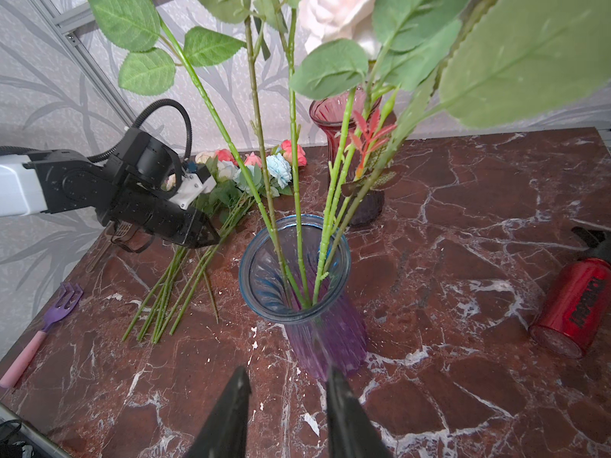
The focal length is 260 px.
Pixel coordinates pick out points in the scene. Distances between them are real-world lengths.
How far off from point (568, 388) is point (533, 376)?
0.030 m

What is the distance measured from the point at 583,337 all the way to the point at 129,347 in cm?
66.2

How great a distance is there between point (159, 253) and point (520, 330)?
2.215 feet

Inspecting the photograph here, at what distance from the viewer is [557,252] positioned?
0.403m

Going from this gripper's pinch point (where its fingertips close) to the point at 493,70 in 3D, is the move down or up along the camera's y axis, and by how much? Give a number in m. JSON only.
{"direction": "up", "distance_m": 0.109}

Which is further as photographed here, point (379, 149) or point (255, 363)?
point (255, 363)

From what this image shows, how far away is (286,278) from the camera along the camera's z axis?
26.9 centimetres

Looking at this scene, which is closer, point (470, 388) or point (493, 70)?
point (493, 70)

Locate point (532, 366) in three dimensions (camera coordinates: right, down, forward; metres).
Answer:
(0.267, 0.153, 0.331)

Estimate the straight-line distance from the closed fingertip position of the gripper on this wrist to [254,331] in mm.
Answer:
363

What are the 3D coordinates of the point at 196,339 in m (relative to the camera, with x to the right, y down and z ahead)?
(-0.195, 0.184, 0.443)

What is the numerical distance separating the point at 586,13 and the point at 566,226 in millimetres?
455

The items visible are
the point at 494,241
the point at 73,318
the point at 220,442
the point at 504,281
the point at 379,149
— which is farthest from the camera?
the point at 73,318

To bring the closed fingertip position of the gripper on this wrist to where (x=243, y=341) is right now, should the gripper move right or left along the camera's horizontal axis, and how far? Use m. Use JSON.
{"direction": "left", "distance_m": 0.097}

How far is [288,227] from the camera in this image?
0.258 metres

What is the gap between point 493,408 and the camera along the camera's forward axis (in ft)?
1.033

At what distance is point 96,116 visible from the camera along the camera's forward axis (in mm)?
732

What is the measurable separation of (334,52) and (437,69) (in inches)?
1.98

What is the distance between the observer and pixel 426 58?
4.95 inches

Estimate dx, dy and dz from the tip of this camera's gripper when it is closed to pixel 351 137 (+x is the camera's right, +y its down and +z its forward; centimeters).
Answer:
(3.7, -10.4, 7.0)

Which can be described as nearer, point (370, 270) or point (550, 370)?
point (550, 370)

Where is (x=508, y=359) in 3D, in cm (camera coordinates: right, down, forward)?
(24.7, 15.1, 34.0)

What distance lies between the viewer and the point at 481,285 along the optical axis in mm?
397

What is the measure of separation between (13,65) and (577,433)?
3.805ft

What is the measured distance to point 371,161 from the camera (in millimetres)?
180

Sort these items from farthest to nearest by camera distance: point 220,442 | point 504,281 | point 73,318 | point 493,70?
point 73,318
point 504,281
point 493,70
point 220,442

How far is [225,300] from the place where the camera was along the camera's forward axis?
0.477m
